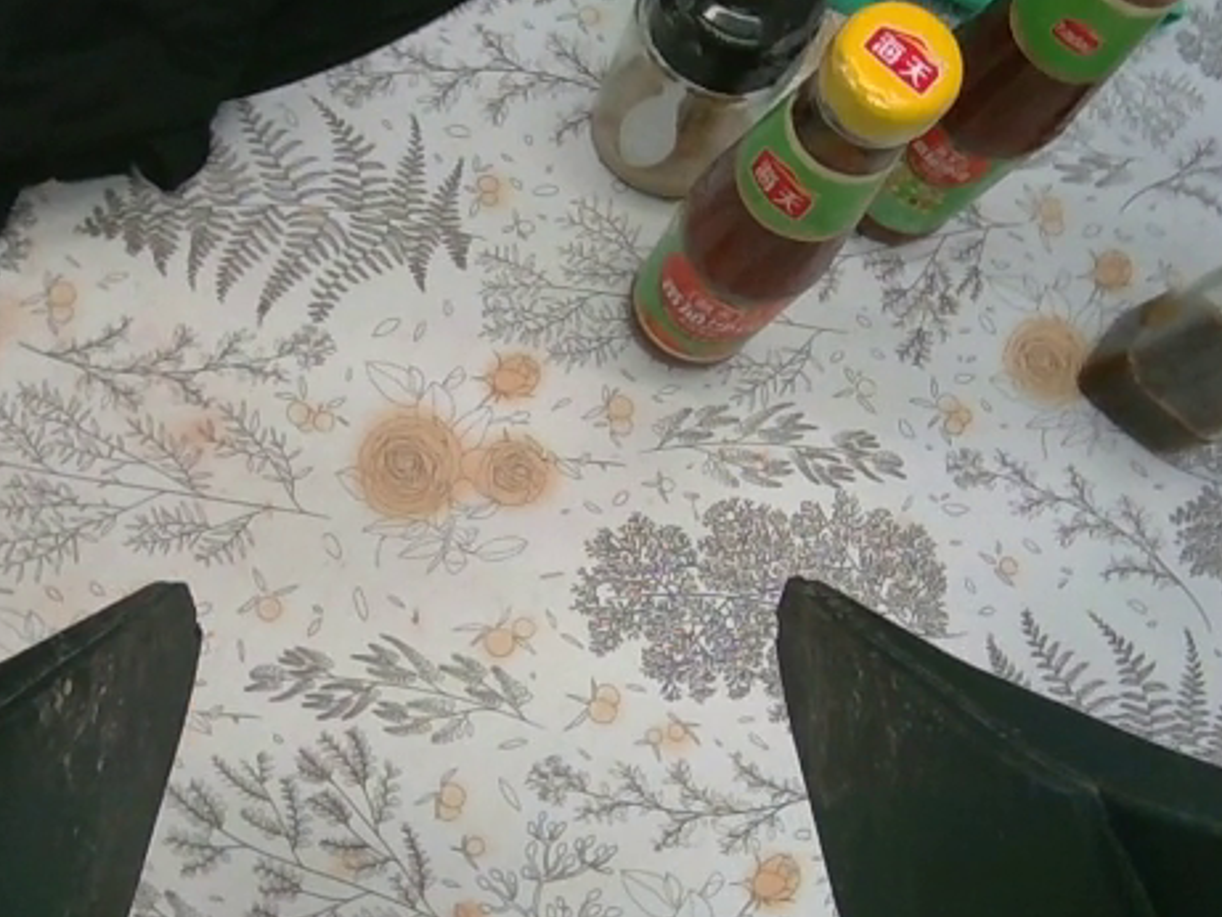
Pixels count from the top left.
is the yellow cap seen at (891, 75) thinner than 3 in across
Options: Yes | No

Yes

Which of these two is further from the camera: the yellow cap seen at (891, 75), the bottle seen at (1043, 46)?
Options: the yellow cap | the bottle

the bottle

